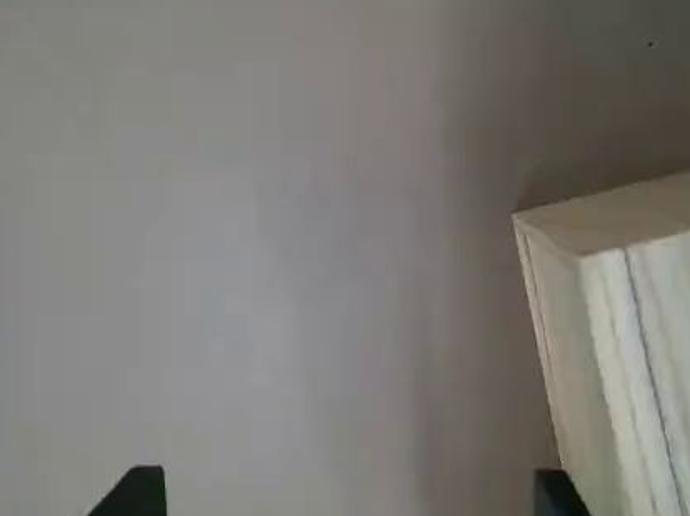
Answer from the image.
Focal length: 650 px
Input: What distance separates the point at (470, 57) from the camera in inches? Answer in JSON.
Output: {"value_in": 22.0}
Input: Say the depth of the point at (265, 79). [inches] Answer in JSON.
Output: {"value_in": 22.6}
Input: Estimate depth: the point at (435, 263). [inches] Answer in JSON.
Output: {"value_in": 23.4}
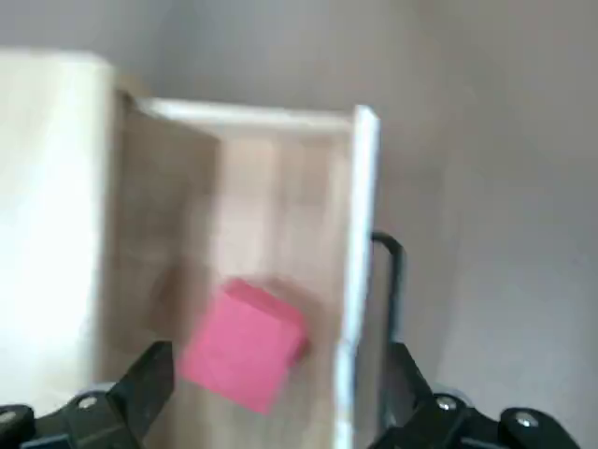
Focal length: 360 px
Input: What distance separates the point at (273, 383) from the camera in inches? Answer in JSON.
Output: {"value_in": 8.6}
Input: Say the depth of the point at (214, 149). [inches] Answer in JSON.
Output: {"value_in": 13.4}
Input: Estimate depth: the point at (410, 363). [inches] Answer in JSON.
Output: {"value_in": 4.7}
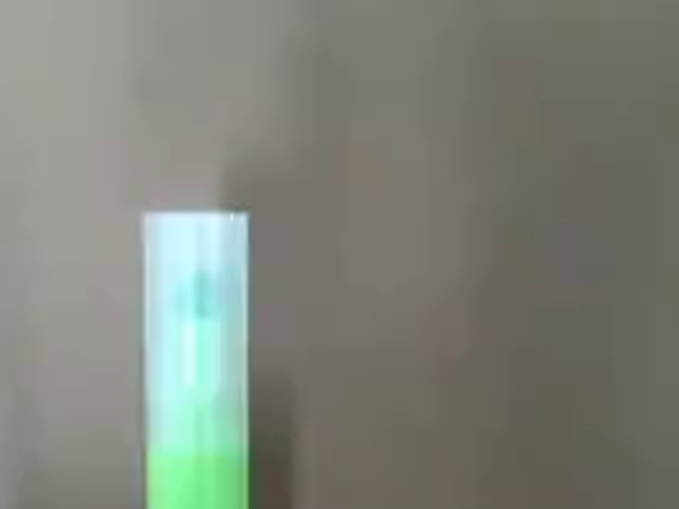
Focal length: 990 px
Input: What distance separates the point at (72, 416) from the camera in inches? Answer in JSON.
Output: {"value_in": 7.4}
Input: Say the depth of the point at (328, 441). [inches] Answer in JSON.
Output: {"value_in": 7.4}
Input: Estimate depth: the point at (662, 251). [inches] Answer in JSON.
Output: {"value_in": 7.7}
